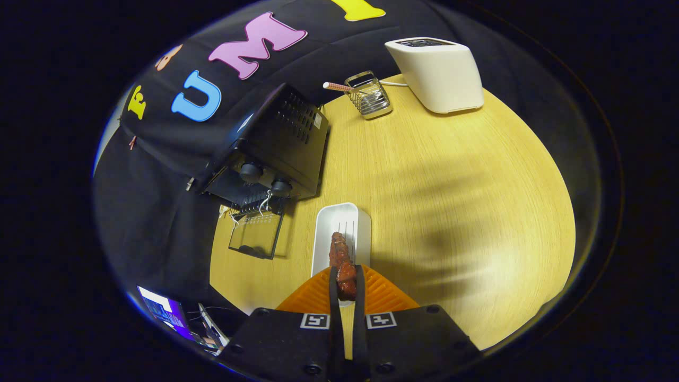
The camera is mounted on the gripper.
Operator: Which is closest to the camera between the tabletop @ <451, 201> and point <226, 298>?
Robot: The tabletop @ <451, 201>
Operator: The black oven @ <276, 148>: less than 0.2 m from camera? Reply YES or NO.
Robot: NO
Operator: I'd like the distance from the camera to point <407, 146>.
Robot: Approx. 0.281 m
Operator: For point <381, 254> and point <310, 245>, whose distance to the camera is larger?
Robot: Point <310, 245>
Operator: Is the white tray @ <339, 222> more than 0.58 m from where the picture was taken? Reply YES or NO.
Robot: NO
Operator: How far does the white tray @ <339, 222> sit from the black oven @ <276, 148>?
Robot: Approx. 0.169 m
